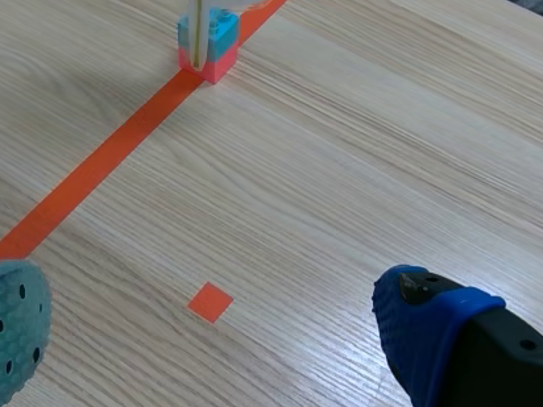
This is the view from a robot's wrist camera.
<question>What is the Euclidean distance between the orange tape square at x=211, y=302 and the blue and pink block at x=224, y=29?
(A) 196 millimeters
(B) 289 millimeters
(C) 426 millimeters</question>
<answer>(A) 196 millimeters</answer>
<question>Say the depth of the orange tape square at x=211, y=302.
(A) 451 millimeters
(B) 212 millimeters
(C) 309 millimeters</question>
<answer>(C) 309 millimeters</answer>
